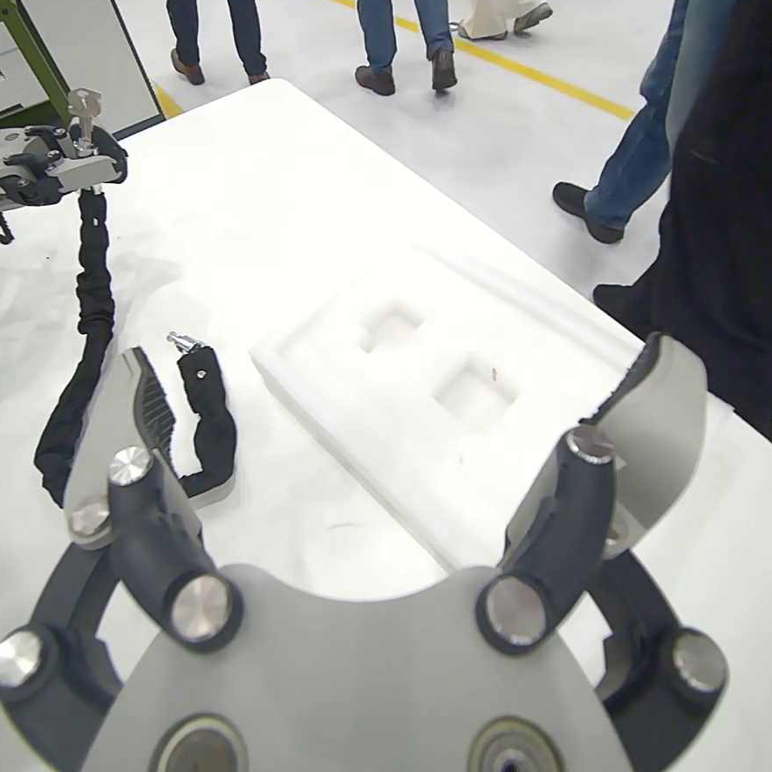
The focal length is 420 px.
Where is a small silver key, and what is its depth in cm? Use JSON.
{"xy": [84, 104], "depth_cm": 32.4}
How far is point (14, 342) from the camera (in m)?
0.433
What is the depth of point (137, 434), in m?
0.090
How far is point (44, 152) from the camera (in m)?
0.353
